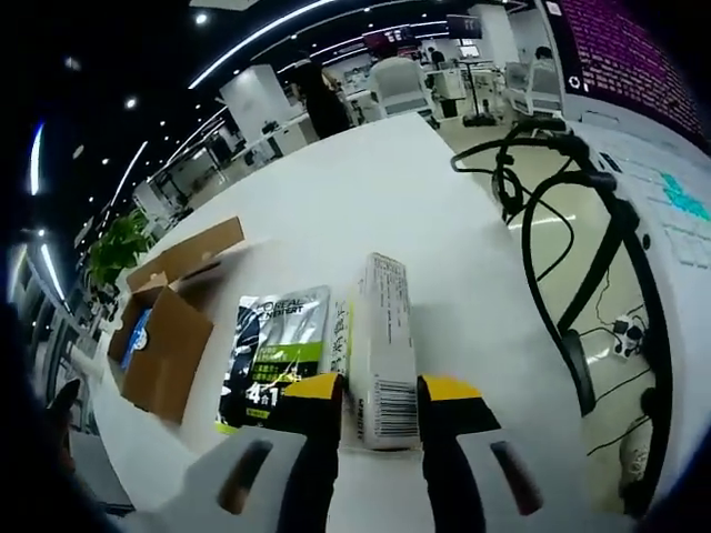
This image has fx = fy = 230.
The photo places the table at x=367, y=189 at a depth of 34.8 centimetres.
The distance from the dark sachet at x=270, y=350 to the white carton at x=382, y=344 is 13.8 centimetres.
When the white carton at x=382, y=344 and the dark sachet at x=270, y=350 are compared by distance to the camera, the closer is the white carton.
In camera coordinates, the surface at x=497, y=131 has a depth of 214.2 centimetres.
